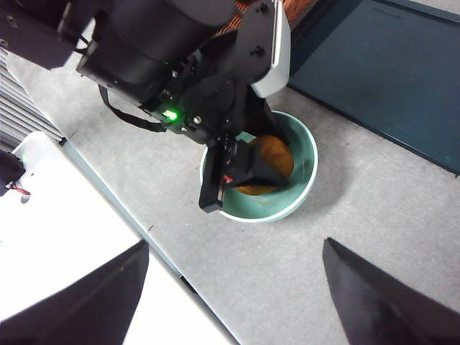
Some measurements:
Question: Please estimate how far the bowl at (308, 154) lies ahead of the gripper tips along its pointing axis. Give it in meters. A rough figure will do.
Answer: 0.20

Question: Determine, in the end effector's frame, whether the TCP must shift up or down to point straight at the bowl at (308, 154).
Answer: down

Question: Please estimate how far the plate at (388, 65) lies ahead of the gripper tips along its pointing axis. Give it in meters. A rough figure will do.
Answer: 0.28

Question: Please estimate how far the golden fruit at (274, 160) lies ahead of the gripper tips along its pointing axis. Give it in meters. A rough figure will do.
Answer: 0.19

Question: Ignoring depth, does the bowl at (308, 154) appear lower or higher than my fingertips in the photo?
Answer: higher

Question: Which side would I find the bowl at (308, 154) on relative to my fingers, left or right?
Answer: right

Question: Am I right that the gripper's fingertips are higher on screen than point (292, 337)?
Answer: yes

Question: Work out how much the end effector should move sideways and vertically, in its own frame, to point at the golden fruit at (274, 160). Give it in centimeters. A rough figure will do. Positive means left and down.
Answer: [-4, 3]

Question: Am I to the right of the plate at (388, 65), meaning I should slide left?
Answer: no

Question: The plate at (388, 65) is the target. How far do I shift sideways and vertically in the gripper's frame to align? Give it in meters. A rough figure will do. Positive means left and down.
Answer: [-0.17, -0.05]

